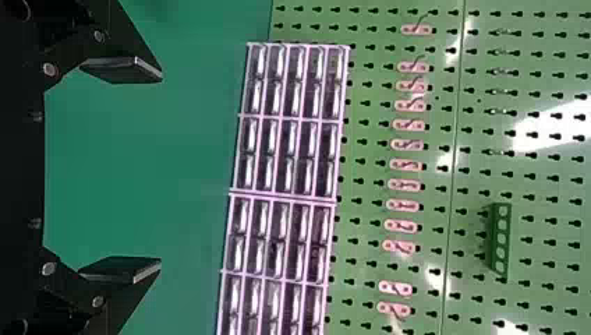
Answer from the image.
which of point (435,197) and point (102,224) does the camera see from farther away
point (435,197)
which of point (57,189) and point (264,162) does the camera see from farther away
point (264,162)
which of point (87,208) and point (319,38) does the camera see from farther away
point (319,38)
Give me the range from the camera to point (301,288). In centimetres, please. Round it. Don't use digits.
sixty centimetres
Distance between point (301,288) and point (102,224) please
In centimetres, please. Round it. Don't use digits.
forty-one centimetres
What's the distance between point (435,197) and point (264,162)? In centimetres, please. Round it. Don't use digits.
forty-two centimetres
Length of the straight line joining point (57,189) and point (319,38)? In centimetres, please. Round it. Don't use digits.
seventy-one centimetres
